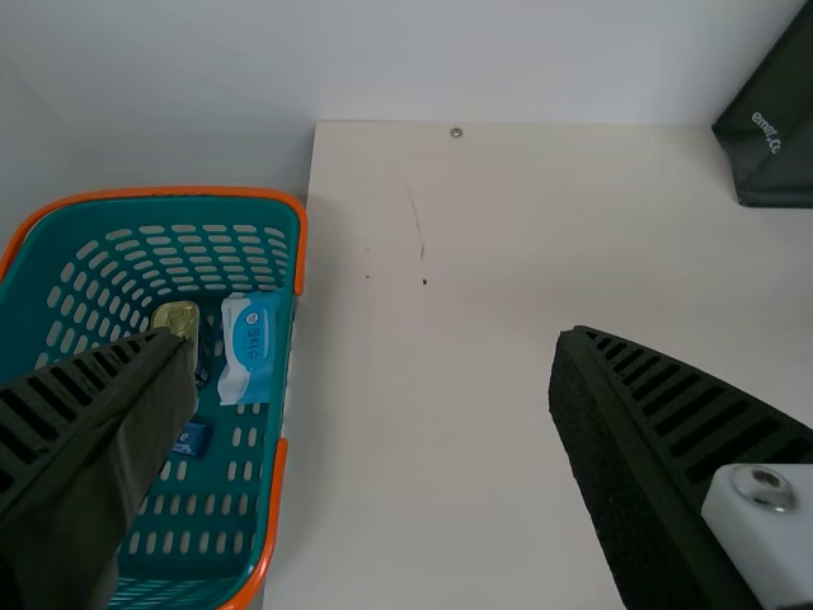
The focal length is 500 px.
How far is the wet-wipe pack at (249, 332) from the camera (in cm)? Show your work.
Physical size ~ 12.9 cm
Edge pixels: (246, 403), (251, 294)
Apparent size = sqrt((251 - 246)**2 + (403 - 294)**2) = 109 px
Depth = focal length * physical size / apparent size = 500 * 12.9 / 109 = 59.2 cm
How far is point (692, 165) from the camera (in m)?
0.58
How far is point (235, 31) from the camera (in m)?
0.50
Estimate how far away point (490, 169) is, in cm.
57.5
